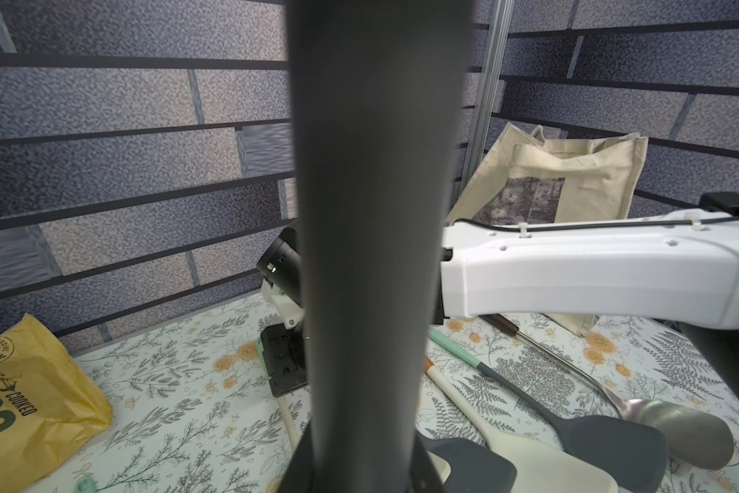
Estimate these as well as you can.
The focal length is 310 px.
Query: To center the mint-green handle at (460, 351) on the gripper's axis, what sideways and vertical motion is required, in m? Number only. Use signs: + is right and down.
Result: (0.168, 0.273)
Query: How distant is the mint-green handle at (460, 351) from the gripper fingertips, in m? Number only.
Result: 0.439
